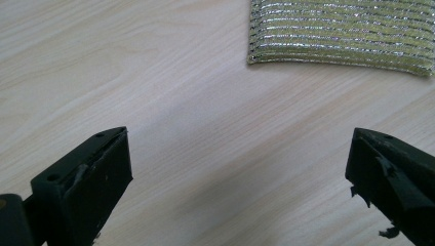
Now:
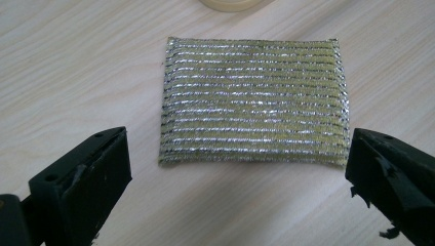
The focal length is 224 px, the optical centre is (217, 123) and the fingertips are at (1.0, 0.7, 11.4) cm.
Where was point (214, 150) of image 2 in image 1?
[306, 46]
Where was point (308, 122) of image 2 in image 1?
[399, 26]
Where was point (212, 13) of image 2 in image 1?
out of view
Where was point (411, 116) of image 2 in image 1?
out of view
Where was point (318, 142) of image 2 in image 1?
[409, 45]
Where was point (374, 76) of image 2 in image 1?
out of view
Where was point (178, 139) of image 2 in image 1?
[270, 36]
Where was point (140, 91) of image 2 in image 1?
out of view
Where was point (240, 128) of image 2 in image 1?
[332, 28]
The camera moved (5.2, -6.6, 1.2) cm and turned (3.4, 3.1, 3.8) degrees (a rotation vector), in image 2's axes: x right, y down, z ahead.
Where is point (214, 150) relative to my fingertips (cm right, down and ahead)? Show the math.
Same point in image 1: (306, 46)
Lens distortion: small
With the camera's turn undone = (306, 46) rotated by (-3.4, -3.1, -3.8) degrees = (286, 57)
Parallax in y = 57 - 150 = -93 px
Pixels from centre = 57 - 123 = -66 px
Depth = (focal length * move down - pixels from centre * move ahead) / parallax = (224 * (-6.6) - (-66) * 1.2) / (-93) = (-1478.4 - (-79.2)) / (-93) = -1399.2 / (-93) = 15.0 cm
Right of the camera = (x - centre x) * depth / focal length = (214 - 217) * 15.0 / 224 = -0.2 cm
Down from the camera = (y - centre y) * depth / focal length = (150 - 123) * 15.0 / 224 = 1.8 cm
From the fingertips = (right, down, depth) - fingertips = (-0.2, 1.8, 15.0) - (1.0, 0.7, 11.4) = (-1.2, 1.1, 3.6) cm
Between the fingers? no
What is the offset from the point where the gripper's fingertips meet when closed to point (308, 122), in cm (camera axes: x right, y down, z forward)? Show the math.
Same point in image 1: (399, 26)
Lens distortion: small
With the camera's turn undone = (399, 26) rotated by (-3.4, -3.1, -3.8) degrees = (370, 34)
Parallax in y = 34 - 122 = -88 px
Pixels from centre = 34 - 123 = -89 px
Depth = (focal length * move down - pixels from centre * move ahead) / parallax = (224 * (-6.6) - (-89) * 1.2) / (-88) = (-1478.4 - (-106.8)) / (-88) = -1371.6 / (-88) = 15.6 cm
Right of the camera = (x - centre x) * depth / focal length = (308 - 217) * 15.6 / 224 = 6.3 cm
Down from the camera = (y - centre y) * depth / focal length = (122 - 123) * 15.6 / 224 = -0.1 cm
From the fingertips = (right, down, depth) - fingertips = (6.3, -0.1, 15.6) - (1.0, 0.7, 11.4) = (5.3, -0.8, 4.2) cm
Between the fingers? no
